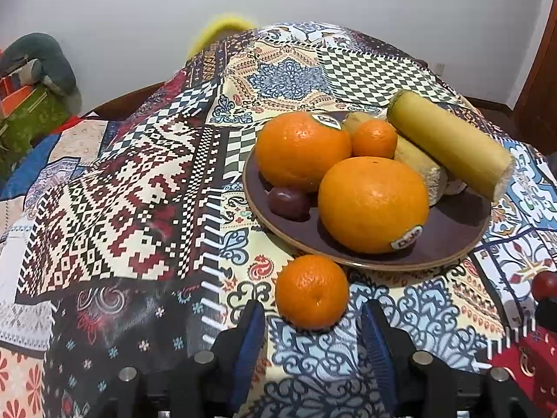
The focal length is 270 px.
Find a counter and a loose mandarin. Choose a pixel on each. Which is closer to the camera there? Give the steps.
Counter: pixel (147, 202), depth ≈ 16.0 cm
Loose mandarin: pixel (311, 292), depth ≈ 12.1 cm
Comparison: 12.1 < 16.0
Closer to the camera: loose mandarin
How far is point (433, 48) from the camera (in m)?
1.20
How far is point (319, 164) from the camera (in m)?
0.16
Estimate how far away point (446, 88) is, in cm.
45.0
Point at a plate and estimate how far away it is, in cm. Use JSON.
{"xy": [452, 236], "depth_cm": 16.0}
